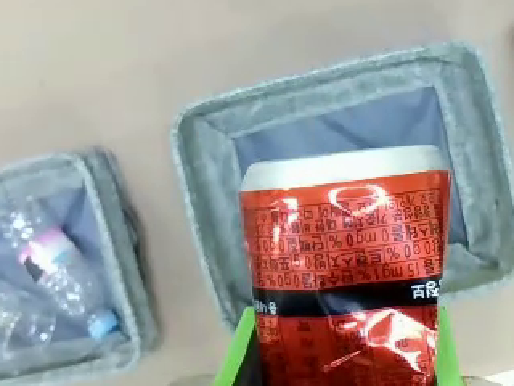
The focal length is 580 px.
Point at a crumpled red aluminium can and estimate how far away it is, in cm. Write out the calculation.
Position in the image: (346, 336)
Endpoints: (263, 359), (437, 341)
Size in pixels = √((437 - 263)² + (359 - 341)²) = 175 px
Real size ≈ 3.9 cm
Distance from the camera = focal length × real size / size in pixels = 580 × 3.9 / 175 = 12.9 cm
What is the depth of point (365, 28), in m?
0.565
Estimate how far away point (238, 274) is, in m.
0.572
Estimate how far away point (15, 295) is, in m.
0.592
